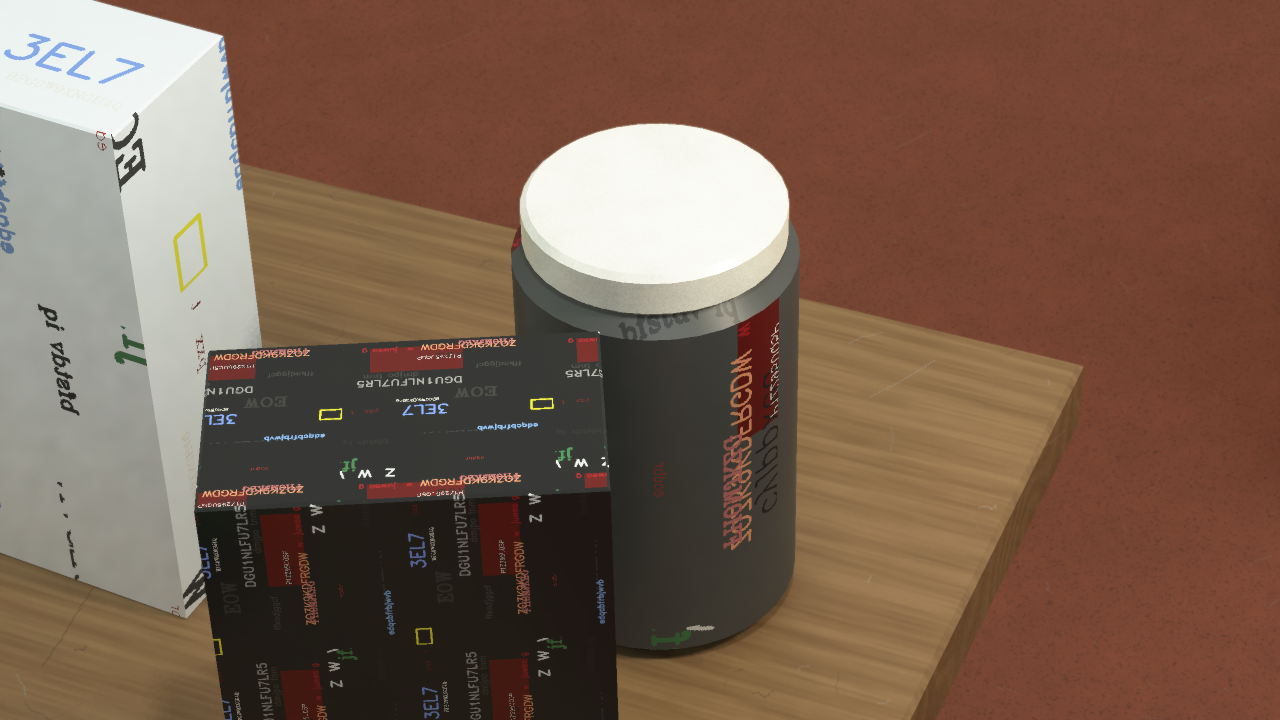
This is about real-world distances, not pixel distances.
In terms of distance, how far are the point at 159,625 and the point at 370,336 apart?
0.523 ft

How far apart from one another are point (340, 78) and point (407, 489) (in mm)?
1618

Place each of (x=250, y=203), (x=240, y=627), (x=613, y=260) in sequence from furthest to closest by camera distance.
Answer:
1. (x=250, y=203)
2. (x=613, y=260)
3. (x=240, y=627)

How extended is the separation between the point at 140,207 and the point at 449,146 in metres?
1.40

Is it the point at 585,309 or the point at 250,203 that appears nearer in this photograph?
the point at 585,309

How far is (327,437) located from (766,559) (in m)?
0.22

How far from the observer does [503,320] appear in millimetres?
1116

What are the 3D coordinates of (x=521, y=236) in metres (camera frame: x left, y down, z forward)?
(0.035, -0.037, 0.919)

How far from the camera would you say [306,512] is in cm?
77.5

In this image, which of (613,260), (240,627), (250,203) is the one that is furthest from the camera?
(250,203)

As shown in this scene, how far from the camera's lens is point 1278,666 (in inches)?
72.90

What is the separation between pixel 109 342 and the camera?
3.058 ft

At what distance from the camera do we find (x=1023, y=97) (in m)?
2.33

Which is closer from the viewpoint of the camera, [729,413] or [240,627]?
[240,627]

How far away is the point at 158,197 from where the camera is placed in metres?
0.91

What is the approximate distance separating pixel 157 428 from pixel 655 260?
0.17m

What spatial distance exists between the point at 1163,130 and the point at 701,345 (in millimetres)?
1450

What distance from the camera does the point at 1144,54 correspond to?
2370 millimetres

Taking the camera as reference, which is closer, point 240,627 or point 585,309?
point 240,627

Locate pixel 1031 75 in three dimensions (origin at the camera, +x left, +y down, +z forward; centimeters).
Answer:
(-29.9, -21.7, 235.1)

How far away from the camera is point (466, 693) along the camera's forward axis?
2.685 ft

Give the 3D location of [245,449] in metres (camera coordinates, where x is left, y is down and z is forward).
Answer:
(0.101, 0.023, 0.790)

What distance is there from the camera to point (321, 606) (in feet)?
2.61
